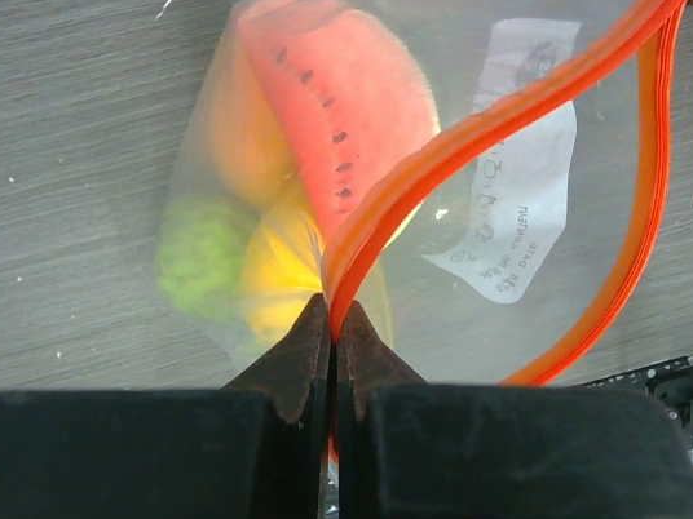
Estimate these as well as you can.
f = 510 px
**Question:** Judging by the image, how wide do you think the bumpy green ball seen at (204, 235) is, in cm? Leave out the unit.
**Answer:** 6.1

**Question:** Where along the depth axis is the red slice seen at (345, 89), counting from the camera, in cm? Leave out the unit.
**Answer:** 32.7

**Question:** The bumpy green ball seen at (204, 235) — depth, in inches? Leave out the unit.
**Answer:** 14.6

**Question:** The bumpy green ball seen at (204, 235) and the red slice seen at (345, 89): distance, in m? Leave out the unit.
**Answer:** 0.145

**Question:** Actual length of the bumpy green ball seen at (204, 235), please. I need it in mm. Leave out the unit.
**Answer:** 89

